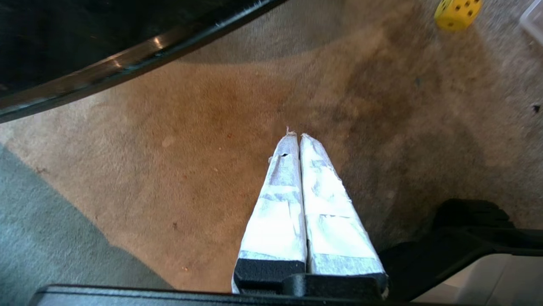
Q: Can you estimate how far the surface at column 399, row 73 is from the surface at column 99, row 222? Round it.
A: ~67cm
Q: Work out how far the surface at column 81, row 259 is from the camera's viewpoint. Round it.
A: ~58cm
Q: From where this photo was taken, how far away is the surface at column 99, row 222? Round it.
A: ~57cm
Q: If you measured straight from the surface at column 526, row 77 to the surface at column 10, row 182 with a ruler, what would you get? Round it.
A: ~103cm
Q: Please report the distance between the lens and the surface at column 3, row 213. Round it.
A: ~57cm
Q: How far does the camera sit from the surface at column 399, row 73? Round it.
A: ~51cm
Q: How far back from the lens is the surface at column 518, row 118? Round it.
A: ~51cm
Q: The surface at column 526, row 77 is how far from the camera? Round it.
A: ~50cm
